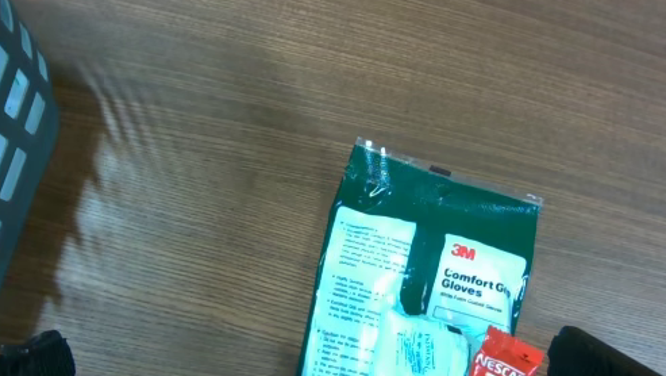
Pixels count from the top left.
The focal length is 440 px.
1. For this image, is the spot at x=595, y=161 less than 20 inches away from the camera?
Yes
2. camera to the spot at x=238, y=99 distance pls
11.7 inches
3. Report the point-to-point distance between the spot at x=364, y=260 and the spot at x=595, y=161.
7.9 inches
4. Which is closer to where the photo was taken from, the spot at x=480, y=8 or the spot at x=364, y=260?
The spot at x=364, y=260
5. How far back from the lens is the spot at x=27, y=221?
10.1 inches
